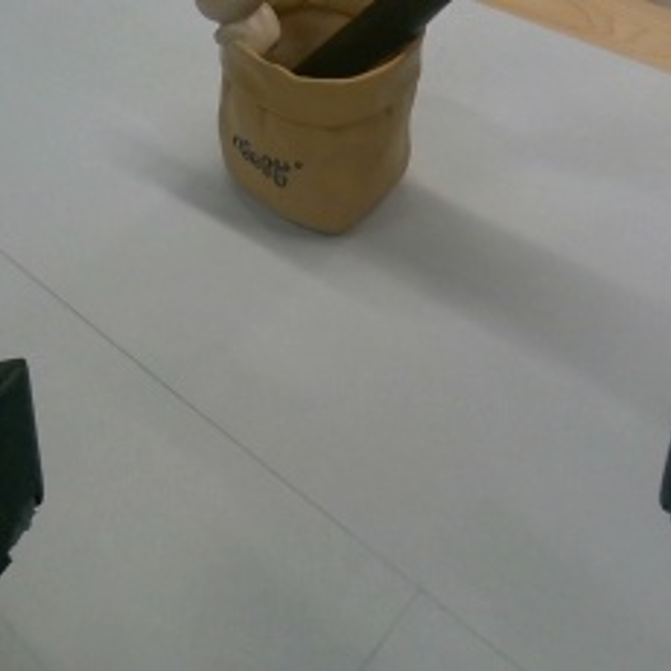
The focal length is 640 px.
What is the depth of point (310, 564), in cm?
20.5
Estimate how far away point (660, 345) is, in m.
0.243
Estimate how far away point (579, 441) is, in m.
0.224
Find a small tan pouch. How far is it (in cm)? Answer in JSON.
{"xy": [316, 144], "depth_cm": 23.7}
